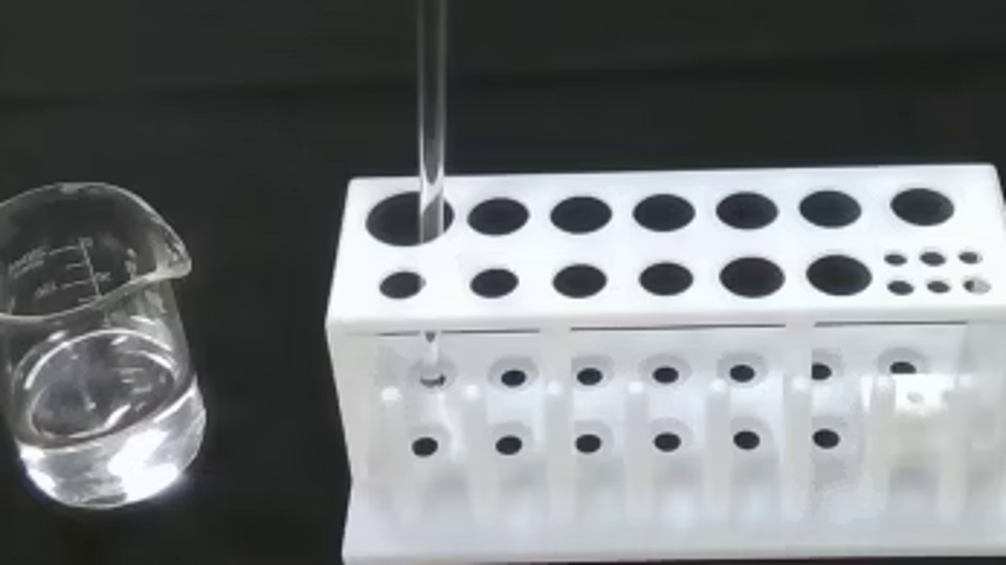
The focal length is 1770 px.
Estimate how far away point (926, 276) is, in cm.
57.9
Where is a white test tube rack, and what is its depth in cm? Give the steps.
Pixel: (674, 357)
Edges: (675, 171), (682, 556)
Size in pixels = sqrt((682 - 675)^2 + (556 - 171)^2) = 385 px
True size ≈ 13.2 cm
Distance from the camera = focal length * true size / size in pixels = 1770 * 13.2 / 385 = 60.7 cm
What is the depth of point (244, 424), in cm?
65.5
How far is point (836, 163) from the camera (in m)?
0.756
